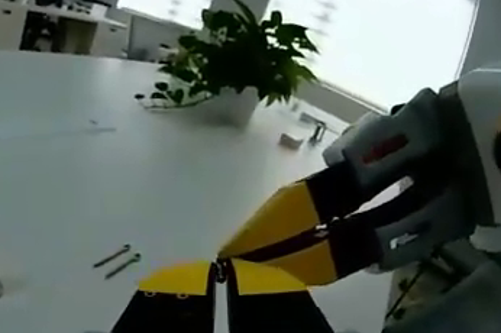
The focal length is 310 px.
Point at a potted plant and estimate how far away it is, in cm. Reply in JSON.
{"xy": [243, 62], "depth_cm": 86.5}
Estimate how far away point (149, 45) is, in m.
1.744
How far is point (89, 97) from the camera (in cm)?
70.6
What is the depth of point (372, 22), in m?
2.171
